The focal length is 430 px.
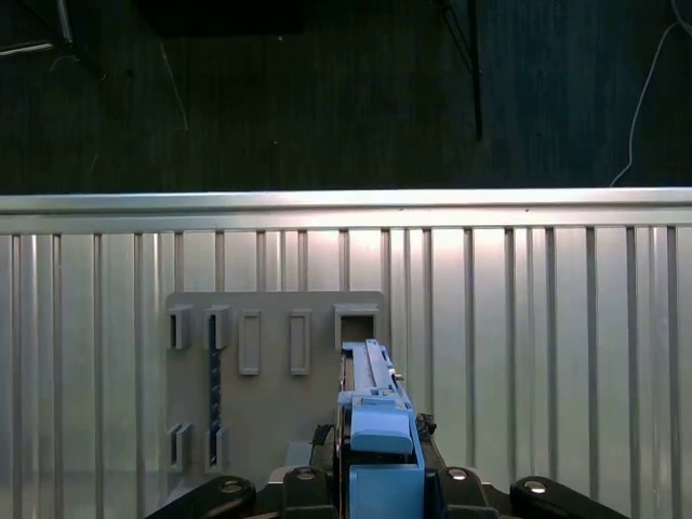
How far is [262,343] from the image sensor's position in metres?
0.395

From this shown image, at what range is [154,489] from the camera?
1.330 ft

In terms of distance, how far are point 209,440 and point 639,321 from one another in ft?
1.374

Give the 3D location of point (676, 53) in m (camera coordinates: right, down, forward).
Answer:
(0.968, -0.619, 1.243)

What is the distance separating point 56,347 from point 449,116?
1121 mm

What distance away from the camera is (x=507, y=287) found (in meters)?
0.409

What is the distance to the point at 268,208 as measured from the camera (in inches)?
16.00

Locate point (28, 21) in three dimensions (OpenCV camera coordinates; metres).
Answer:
(-0.914, -0.700, 1.219)

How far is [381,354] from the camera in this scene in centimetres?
21.8

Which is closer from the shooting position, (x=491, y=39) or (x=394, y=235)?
(x=394, y=235)

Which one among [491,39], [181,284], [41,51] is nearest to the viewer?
[181,284]

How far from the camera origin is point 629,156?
48.50 inches

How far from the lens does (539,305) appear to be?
409 millimetres

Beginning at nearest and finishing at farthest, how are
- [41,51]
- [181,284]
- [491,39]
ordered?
[181,284], [41,51], [491,39]

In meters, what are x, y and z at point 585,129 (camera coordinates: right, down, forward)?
(0.695, -0.393, 1.230)

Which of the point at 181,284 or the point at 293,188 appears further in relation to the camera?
the point at 293,188

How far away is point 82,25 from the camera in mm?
1237

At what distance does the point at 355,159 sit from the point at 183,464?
0.987m

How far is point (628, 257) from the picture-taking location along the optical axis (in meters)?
0.410

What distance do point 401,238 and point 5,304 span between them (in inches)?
15.15

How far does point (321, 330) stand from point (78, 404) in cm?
24.6

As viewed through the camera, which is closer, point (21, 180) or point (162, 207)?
point (162, 207)

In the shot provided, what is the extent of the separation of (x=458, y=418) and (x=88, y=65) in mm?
1315
